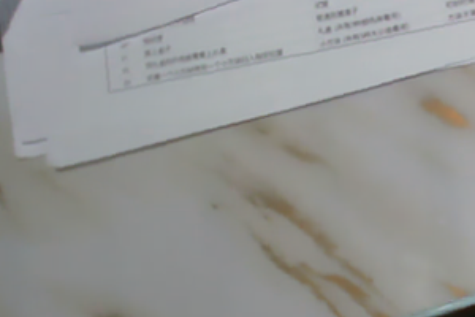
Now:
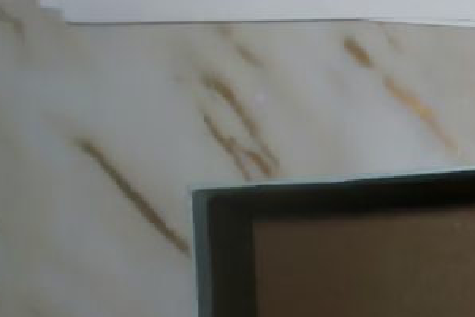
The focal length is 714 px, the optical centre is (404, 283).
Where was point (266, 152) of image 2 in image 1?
[353, 272]
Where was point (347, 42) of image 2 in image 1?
[426, 102]
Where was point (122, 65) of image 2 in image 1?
[138, 205]
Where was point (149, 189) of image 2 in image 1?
out of view
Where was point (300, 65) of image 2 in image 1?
[370, 148]
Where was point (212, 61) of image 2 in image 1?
[254, 170]
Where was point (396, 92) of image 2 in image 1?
out of view
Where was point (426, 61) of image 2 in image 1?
out of view
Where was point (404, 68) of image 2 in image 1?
out of view
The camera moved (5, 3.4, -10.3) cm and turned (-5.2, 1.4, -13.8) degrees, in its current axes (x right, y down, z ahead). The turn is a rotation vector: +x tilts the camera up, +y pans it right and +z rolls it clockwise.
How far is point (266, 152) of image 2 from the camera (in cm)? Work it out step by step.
In image 1: (353, 272)
Lens distortion: small
Without the rotation = (353, 272) rotated by (5.2, -1.4, 13.8) degrees = (347, 193)
Parallax in x = 347 - 266 = 81 px
Pixels from centre = 347 - 404 = -57 px
Depth = (focal length · move right - pixels from centre · move ahead) / parallax = (714 · 5 - (-57) · (-10.3)) / 81 = (3570 - 587.1) / 81 = 2982.9 / 81 = 36.8 cm
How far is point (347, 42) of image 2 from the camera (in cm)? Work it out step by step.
In image 1: (426, 102)
Lens distortion: small
Without the rotation = (426, 102) rotated by (5.2, -1.4, 13.8) degrees = (461, 41)
Parallax in x = 461 - 347 = 114 px
Pixels from centre = 461 - 404 = 57 px
Depth = (focal length · move right - pixels from centre · move ahead) / parallax = (714 · 5 - 57 · (-10.3)) / 114 = (3570 - (-587.1)) / 114 = 4157.1 / 114 = 36.5 cm
